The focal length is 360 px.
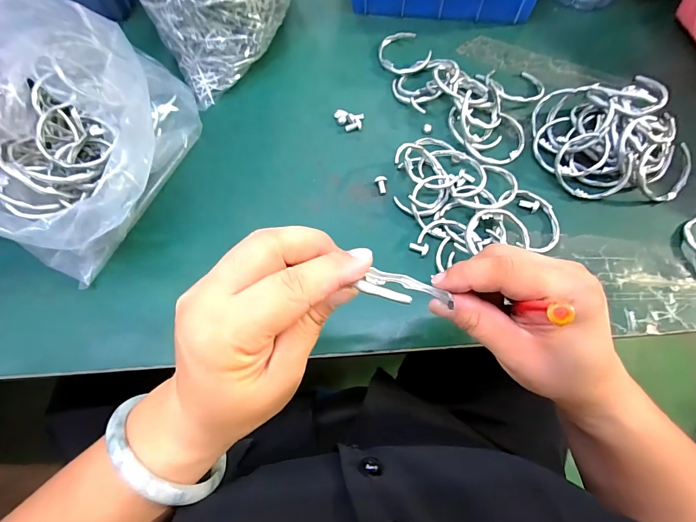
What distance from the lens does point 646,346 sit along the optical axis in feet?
3.297

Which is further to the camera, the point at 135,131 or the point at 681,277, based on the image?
the point at 681,277

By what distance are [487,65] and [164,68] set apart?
0.374 metres

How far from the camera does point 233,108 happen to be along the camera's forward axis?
39.8 centimetres

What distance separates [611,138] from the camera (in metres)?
0.344

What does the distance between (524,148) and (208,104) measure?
1.142 feet

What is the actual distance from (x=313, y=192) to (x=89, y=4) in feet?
1.171

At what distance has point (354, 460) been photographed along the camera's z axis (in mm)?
198

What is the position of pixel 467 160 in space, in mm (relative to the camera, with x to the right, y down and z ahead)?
(123, -103, 365)

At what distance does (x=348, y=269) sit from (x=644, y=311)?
314mm

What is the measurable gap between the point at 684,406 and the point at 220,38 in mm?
1433

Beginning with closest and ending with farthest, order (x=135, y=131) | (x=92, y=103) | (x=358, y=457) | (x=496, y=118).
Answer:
(x=358, y=457)
(x=135, y=131)
(x=92, y=103)
(x=496, y=118)

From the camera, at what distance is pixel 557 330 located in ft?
0.601

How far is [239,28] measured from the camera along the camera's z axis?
1.246ft

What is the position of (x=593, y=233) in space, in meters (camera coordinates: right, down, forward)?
(0.238, -0.026, 0.346)

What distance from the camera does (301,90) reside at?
1.344 feet

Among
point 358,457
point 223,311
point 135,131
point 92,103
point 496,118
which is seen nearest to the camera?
point 223,311

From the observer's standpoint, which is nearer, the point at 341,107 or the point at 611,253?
the point at 611,253

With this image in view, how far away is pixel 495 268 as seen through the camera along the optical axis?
186 millimetres

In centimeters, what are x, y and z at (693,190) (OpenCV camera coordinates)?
(34.9, -7.1, 36.0)

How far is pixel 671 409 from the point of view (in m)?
1.025

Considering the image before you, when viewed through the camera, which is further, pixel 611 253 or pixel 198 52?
pixel 198 52

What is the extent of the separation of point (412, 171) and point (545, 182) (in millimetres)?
141
